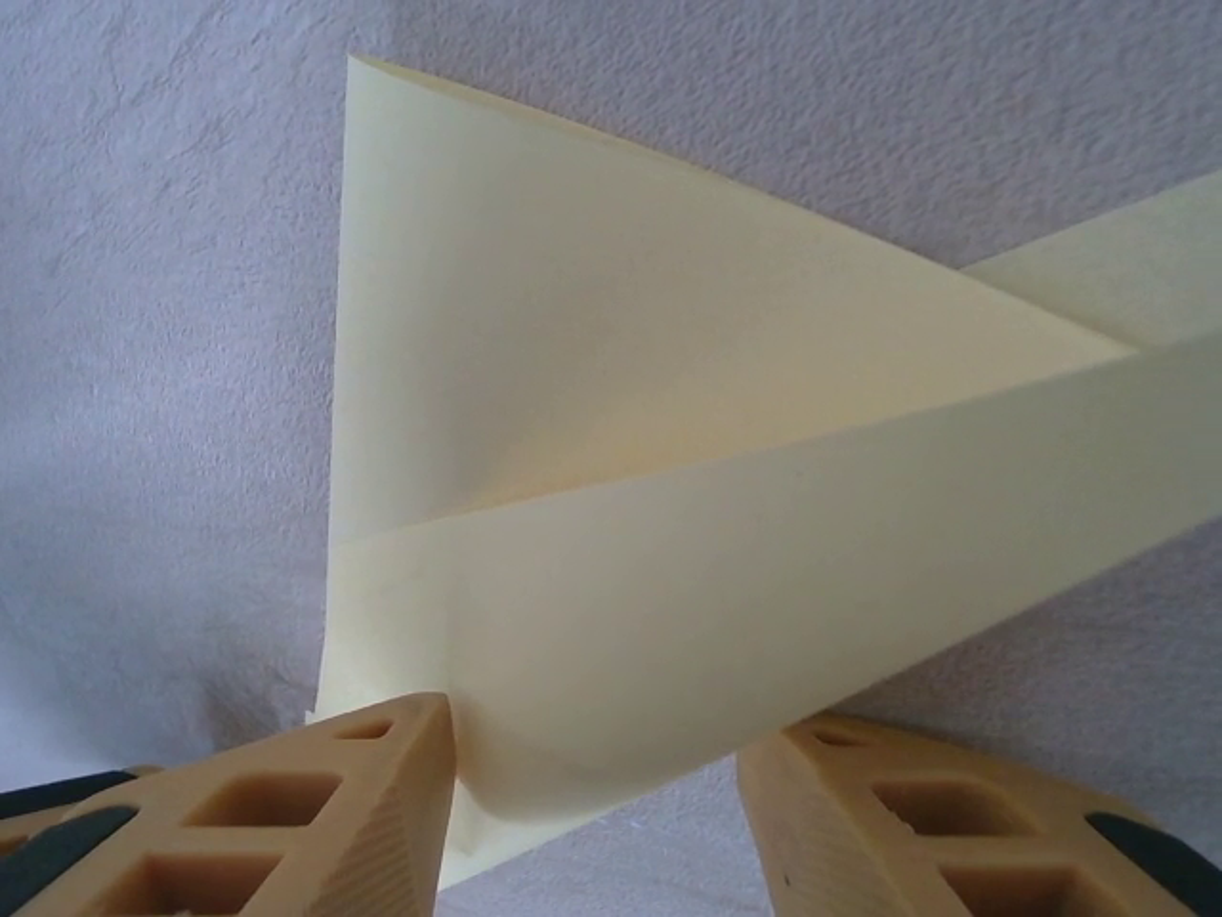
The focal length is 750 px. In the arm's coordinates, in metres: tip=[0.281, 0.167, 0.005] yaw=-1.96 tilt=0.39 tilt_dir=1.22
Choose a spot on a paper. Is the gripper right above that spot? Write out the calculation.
Paper: pixel (631, 440)
Going straight down, the gripper lands at: (612, 725)
Gap right in the picture ≈ 0.002 m
Gap up in the picture ≈ 0.040 m
Picture right, in the arm's axes = (cos(yaw), sin(yaw)) = (cos(-1.96), sin(-1.96)) = (-0.379, -0.925)
Picture up, in the arm's axes = (-sin(yaw), cos(yaw)) = (0.925, -0.379)
Move = gap right × picture right + gap up × picture up = 0.002 × (-0.379, -0.925) + 0.040 × (0.925, -0.379) = (0.036, -0.017) m
New position = tip + move = (0.281, 0.167) + (0.036, -0.017) = (0.317, 0.150) m
Length of the move = √(0.036² + (-0.017)²) = 0.040 m
Lined up (within 0.02 m)? 0.040 ≥ 0.02, so no
